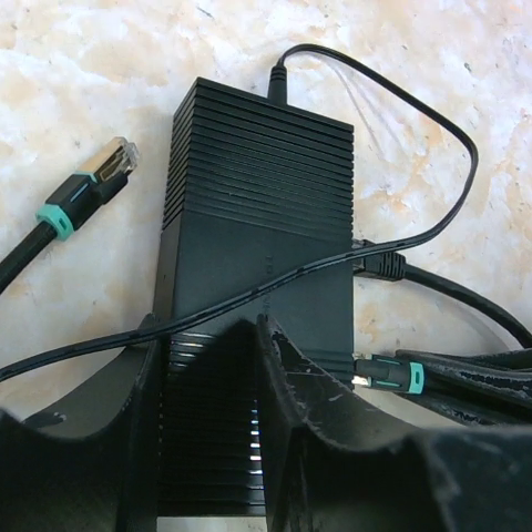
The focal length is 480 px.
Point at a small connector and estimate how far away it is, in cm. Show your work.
Location: (89, 188)
Endpoints: (76, 171), (106, 203)
Span in pixels = sqrt((106 - 76)^2 + (203 - 171)^2) = 44 px
Real span: about 1.4 cm
Depth = focal length * real span / span in pixels = 480 * 1.4 / 44 = 15.3 cm
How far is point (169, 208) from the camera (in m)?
0.163
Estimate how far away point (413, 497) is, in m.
0.039
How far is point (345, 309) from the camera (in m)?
0.166
